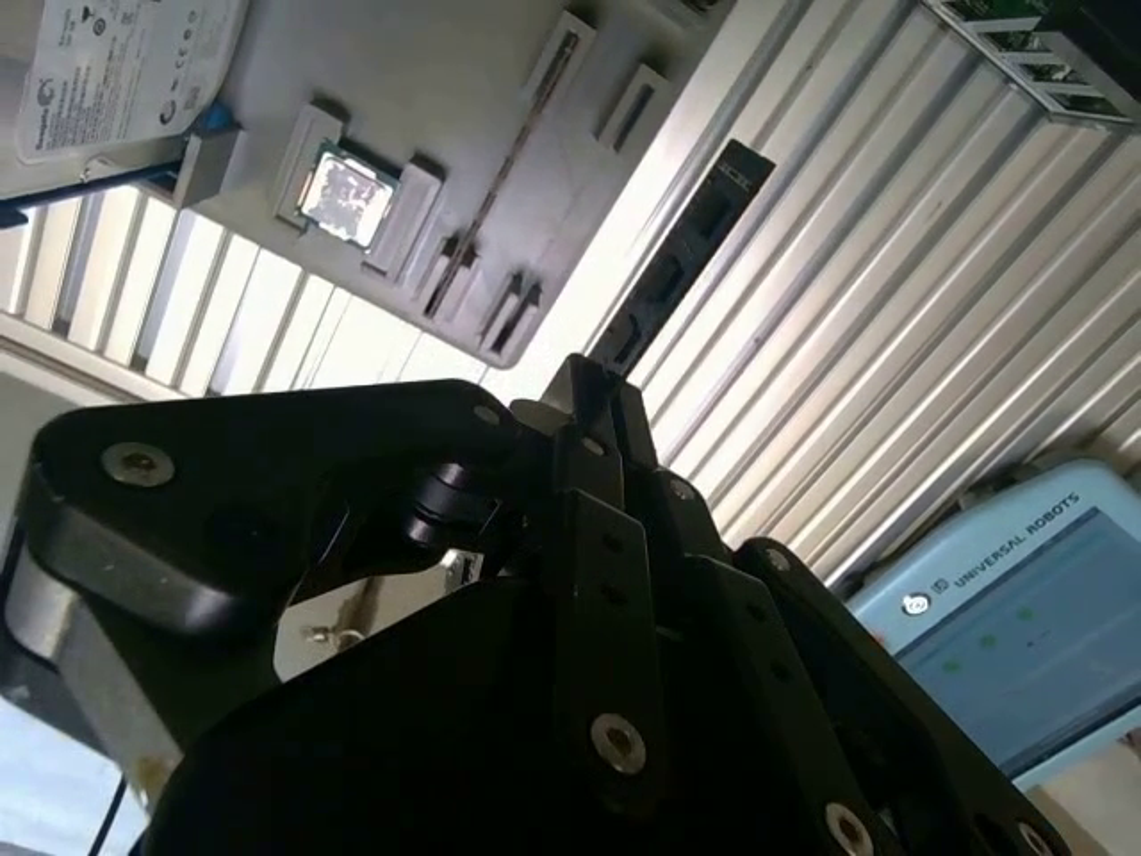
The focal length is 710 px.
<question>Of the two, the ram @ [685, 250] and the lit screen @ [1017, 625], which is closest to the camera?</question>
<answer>the ram</answer>
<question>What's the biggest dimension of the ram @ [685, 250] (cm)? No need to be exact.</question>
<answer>5 cm</answer>
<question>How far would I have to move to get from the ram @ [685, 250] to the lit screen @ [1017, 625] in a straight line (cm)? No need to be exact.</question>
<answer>40 cm</answer>
